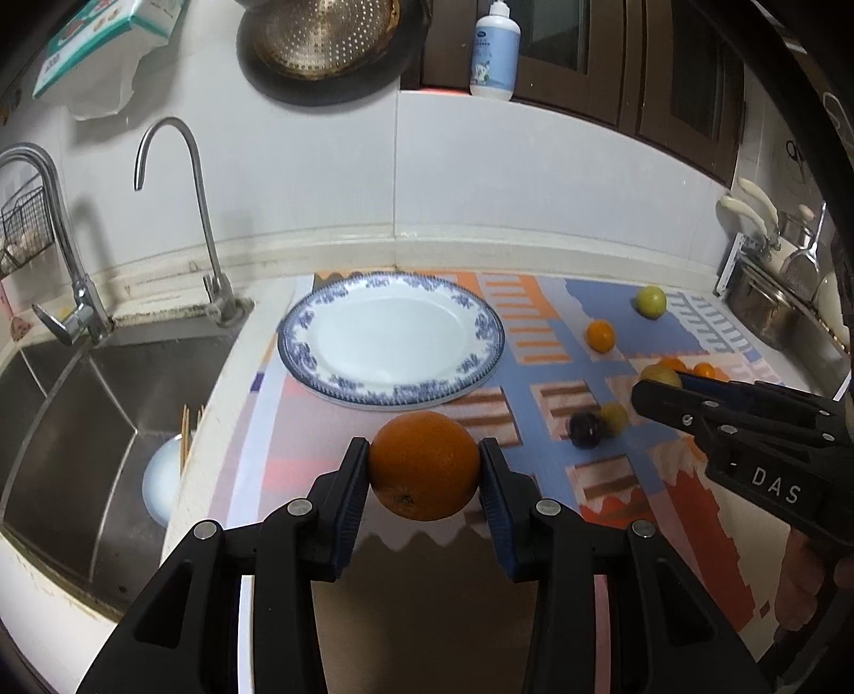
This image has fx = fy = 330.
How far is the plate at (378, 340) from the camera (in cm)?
30.9
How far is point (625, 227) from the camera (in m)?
0.435
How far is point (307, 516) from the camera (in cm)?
7.0
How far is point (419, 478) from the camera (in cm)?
9.4
